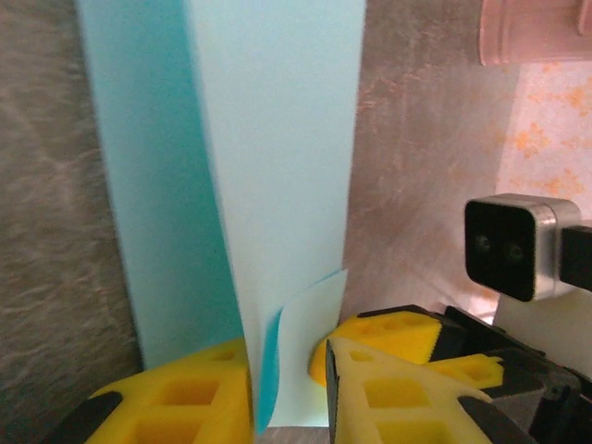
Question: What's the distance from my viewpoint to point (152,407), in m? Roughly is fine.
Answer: 0.06

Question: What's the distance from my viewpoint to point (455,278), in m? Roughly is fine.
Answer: 0.45

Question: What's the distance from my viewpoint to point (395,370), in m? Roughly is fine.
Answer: 0.07

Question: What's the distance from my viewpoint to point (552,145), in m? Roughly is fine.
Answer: 0.60

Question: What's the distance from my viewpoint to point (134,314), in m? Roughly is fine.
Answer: 0.08

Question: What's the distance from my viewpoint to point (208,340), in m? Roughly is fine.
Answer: 0.10

